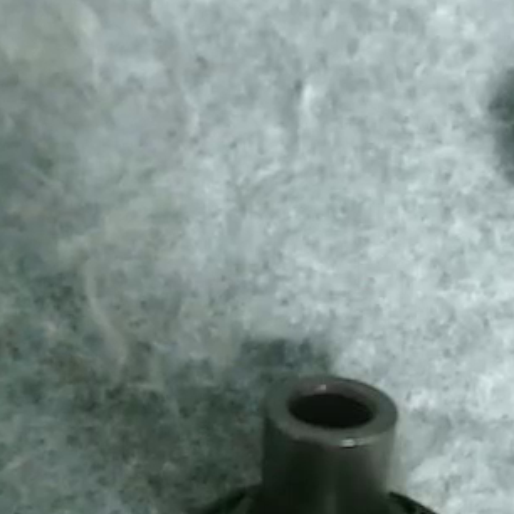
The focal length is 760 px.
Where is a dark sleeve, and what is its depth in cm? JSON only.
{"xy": [325, 503], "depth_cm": 9.9}
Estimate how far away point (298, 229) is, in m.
0.12
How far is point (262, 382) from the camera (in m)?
0.12
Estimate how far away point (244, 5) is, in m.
0.12
